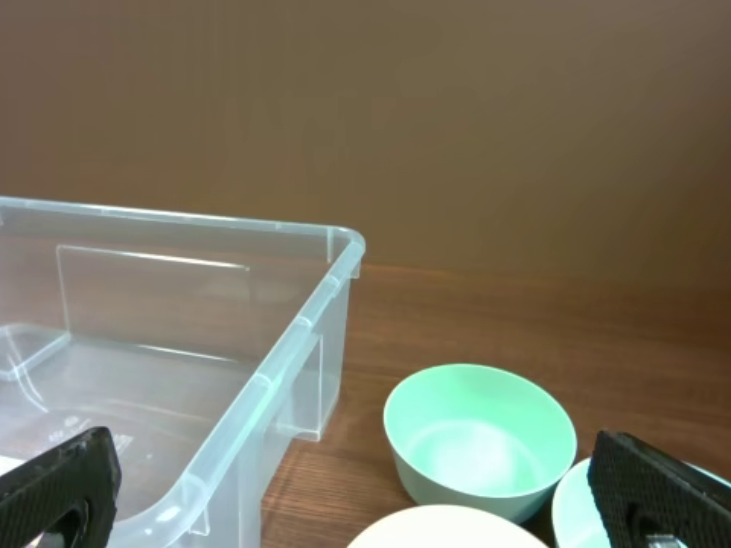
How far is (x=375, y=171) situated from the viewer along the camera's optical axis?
23.34 inches

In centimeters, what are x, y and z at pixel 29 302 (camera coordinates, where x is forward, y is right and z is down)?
(47.2, -32.3, 2.7)

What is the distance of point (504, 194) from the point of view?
582 mm

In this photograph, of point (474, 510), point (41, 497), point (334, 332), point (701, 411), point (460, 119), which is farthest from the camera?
point (460, 119)

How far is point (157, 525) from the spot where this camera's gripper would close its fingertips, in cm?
9.0

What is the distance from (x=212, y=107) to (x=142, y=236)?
0.798 ft

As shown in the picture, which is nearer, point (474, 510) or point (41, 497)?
point (41, 497)

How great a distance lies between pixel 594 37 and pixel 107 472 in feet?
1.869

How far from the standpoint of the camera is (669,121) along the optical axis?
0.523 metres

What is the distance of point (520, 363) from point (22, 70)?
0.672 meters

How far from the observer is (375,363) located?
1.467ft

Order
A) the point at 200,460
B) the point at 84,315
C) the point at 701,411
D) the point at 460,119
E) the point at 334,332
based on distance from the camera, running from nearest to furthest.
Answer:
the point at 200,460, the point at 334,332, the point at 701,411, the point at 84,315, the point at 460,119

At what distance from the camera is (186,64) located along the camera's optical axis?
571 mm

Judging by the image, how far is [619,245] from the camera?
0.588 metres

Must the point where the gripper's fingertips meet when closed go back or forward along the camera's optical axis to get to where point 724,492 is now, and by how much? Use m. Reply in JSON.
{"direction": "back", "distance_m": 0.028}

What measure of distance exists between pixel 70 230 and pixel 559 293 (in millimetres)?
512

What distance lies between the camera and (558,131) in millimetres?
544

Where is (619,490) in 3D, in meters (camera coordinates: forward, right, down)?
(0.087, 0.045, 0.038)

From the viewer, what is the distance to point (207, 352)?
44.5 cm

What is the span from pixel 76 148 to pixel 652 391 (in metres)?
0.708

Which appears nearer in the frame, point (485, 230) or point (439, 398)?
point (439, 398)

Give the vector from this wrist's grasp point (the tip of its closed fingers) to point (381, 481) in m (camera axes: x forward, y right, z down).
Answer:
(0.232, 0.011, 0.103)

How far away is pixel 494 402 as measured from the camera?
360 mm

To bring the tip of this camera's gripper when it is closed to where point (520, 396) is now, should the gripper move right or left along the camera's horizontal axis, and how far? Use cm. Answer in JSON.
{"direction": "right", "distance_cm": 11.0}

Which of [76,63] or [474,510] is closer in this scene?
[474,510]

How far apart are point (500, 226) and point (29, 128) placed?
0.614 meters

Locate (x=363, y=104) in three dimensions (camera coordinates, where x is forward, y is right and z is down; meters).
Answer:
(0.561, -0.002, -0.194)
